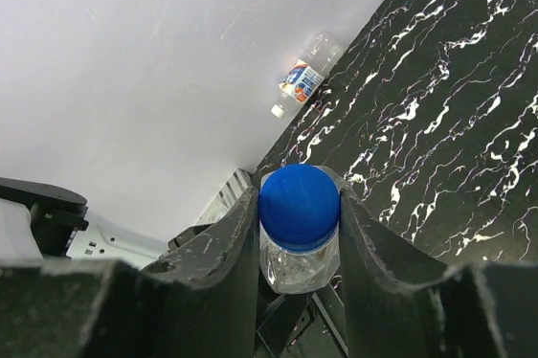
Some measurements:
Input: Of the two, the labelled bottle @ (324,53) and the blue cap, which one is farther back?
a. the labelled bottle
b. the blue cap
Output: a
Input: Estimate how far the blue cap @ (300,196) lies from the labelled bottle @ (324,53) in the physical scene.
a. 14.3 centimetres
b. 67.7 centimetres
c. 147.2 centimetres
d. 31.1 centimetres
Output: b
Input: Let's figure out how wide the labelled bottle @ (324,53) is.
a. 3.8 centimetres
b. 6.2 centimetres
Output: b
